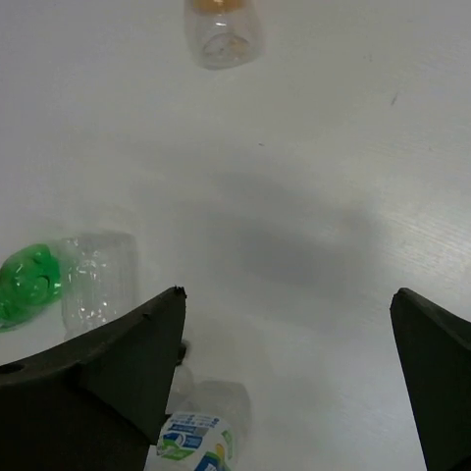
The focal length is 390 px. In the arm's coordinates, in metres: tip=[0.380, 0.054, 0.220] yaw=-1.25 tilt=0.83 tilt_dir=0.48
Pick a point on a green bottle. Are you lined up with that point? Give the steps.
Green bottle: at (18, 289)
Spot straight below the gripper: (328, 254)
Gap right in the picture: about -0.299 m
Gap up in the picture: about -0.033 m
Picture right, in the arm's axes = (cos(yaw), sin(yaw)) = (cos(-1.25), sin(-1.25)) = (0.315, -0.949)
Picture up, in the arm's axes = (-sin(yaw), cos(yaw)) = (0.949, 0.315)
Move = gap right * picture right + gap up * picture up = -0.299 * (0.315, -0.949) + (-0.033) * (0.949, 0.315) = (-0.126, 0.273) m
New position = tip + move = (0.380, 0.054) + (-0.126, 0.273) = (0.254, 0.327) m
Distance to move = sqrt((-0.126)^2 + 0.273^2) = 0.301 m
Lined up (within 0.02 m)? 0.301 >= 0.02, so no
